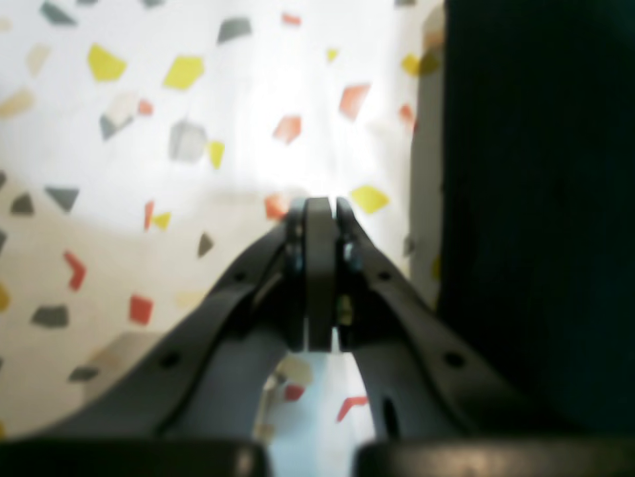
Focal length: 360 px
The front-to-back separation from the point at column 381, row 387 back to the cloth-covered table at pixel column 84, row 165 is 3.1cm.
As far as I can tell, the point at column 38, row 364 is 11.0cm from the camera.
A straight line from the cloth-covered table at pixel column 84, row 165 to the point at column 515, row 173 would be 13.9cm long.
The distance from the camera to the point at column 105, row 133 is 11.6cm.
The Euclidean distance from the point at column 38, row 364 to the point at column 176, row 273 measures 5.0cm.
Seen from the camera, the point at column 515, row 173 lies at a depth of 11.6cm.
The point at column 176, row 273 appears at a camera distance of 11.4cm.
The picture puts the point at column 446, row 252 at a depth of 11.9cm.
